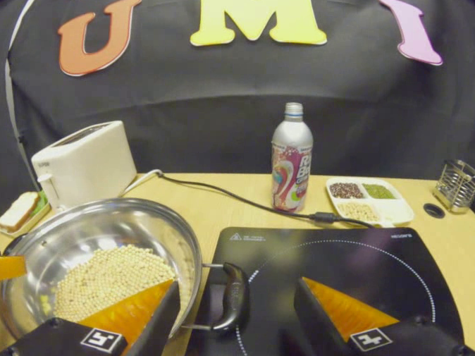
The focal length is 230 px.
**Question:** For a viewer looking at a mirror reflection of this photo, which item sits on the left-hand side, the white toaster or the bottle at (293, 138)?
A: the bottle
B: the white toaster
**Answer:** A

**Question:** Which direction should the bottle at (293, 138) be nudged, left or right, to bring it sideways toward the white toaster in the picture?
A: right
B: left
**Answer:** B

